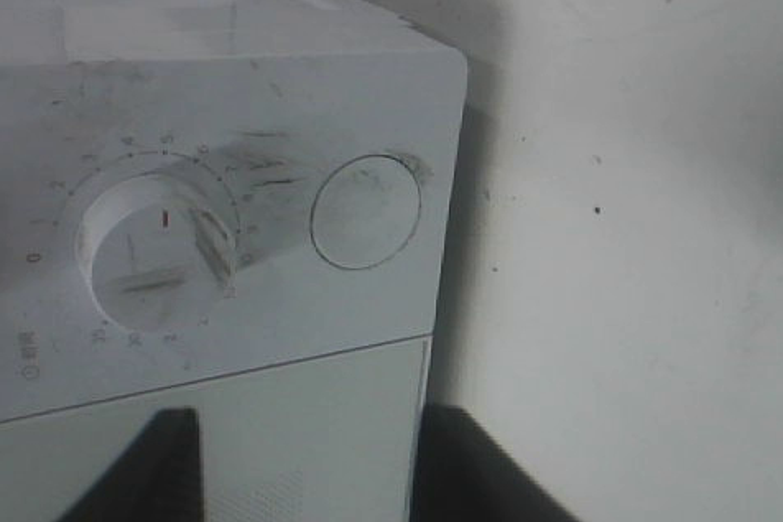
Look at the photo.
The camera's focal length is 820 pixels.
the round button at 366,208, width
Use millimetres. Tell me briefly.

35 millimeters, roughly.

